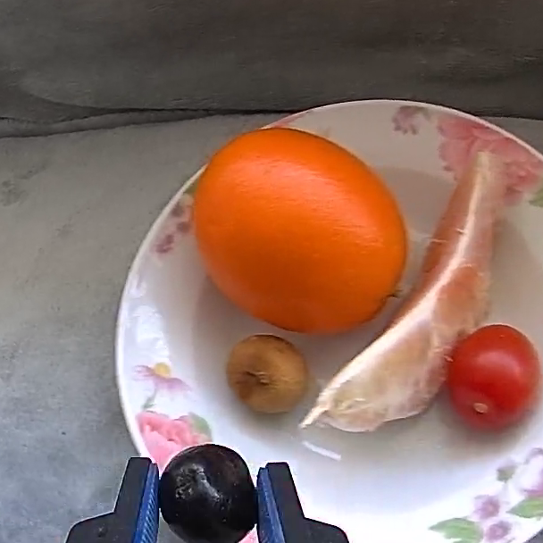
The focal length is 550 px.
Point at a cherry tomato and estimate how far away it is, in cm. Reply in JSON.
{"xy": [493, 375], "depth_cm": 14.7}
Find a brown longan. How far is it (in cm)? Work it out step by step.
Pixel: (267, 373)
Endpoints: (236, 344), (298, 405)
Size in the image = sqrt((298 - 236)^2 + (405 - 344)^2) = 87 px
Real size: about 2.9 cm
Distance = focal length * real size / size in the image = 550 * 2.9 / 87 = 18.3 cm
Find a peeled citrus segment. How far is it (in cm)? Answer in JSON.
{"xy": [421, 346], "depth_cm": 15.4}
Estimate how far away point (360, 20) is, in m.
0.19
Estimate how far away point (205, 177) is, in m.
0.17
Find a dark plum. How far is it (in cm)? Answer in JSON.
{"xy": [207, 496], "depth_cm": 11.4}
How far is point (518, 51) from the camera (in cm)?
17.8
